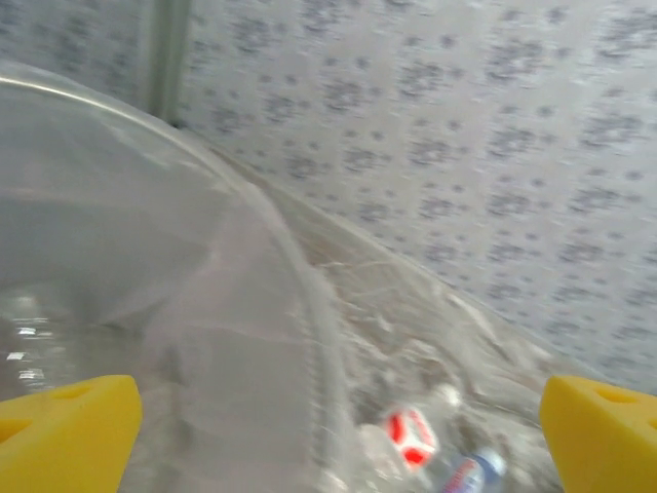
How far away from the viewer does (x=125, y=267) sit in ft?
0.89

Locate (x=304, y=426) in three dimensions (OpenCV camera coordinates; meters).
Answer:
(-0.012, 0.071, 0.159)

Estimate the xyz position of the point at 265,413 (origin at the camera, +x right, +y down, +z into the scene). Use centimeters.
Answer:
(-3.1, 7.6, 18.5)

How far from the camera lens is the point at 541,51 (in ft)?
1.14

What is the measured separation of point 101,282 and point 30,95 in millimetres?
149

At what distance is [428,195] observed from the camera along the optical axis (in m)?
0.51

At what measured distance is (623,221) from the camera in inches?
17.49

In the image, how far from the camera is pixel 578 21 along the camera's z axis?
323 mm

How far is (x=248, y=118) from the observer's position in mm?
515

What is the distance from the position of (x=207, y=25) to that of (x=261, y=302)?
37.6 centimetres

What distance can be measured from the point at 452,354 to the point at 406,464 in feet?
0.64

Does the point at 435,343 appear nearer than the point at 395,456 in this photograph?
No

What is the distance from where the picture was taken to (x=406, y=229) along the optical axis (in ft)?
1.86

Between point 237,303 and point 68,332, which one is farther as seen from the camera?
point 68,332

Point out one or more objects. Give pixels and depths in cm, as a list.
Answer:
- red-labelled bottle (410, 437): 40.2 cm

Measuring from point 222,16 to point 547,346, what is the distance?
0.65 m

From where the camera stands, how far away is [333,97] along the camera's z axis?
451 millimetres

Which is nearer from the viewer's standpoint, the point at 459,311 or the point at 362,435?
the point at 362,435
